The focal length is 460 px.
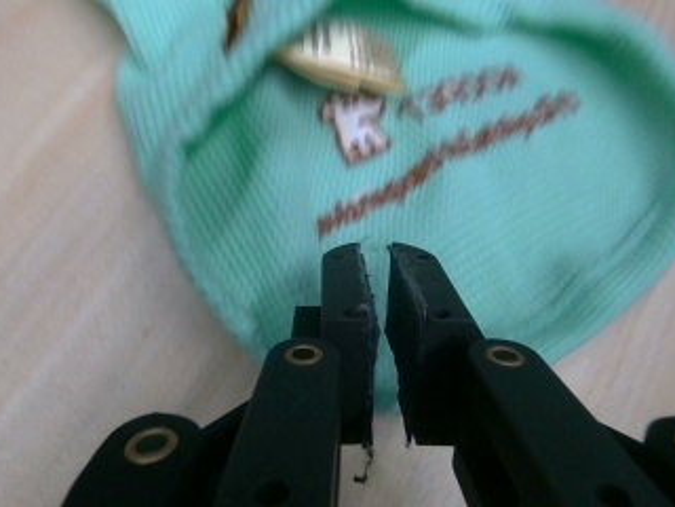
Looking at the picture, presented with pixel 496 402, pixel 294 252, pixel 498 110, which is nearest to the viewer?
pixel 496 402

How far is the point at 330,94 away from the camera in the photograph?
0.123 meters

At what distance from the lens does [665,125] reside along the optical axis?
0.456 ft

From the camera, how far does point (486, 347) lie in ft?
0.237

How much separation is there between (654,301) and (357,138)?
10.1cm

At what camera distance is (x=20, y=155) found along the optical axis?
0.122 m

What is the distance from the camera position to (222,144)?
11.0cm

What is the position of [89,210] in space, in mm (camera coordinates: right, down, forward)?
(-66, -12, 121)

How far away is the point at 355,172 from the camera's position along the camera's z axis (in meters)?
0.115

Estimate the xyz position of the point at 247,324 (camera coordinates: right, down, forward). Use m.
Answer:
(-0.019, 0.015, 0.095)

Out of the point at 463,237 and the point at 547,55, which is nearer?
the point at 463,237

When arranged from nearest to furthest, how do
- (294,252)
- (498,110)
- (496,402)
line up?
(496,402), (294,252), (498,110)

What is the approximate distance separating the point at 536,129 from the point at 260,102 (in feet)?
0.260

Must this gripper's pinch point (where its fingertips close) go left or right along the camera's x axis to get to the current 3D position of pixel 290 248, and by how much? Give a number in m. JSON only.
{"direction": "left", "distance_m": 0.020}

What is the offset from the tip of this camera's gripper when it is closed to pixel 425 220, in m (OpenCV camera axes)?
(0.012, -0.014, 0.000)

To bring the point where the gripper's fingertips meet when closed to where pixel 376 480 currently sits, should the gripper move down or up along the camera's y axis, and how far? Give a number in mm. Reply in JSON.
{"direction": "down", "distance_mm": 46}

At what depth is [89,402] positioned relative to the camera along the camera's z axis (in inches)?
4.19

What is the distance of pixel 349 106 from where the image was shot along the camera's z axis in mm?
121

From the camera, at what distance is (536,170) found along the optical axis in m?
0.128

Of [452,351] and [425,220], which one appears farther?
[425,220]

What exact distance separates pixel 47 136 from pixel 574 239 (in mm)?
147

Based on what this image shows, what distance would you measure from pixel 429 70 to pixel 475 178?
0.118ft

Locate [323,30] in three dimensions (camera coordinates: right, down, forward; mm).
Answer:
(-4, -58, 118)

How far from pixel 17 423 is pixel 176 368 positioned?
0.036 metres

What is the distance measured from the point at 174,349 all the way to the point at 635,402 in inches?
4.92

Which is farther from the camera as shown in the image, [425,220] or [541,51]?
[541,51]

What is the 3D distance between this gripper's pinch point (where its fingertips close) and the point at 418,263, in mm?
22
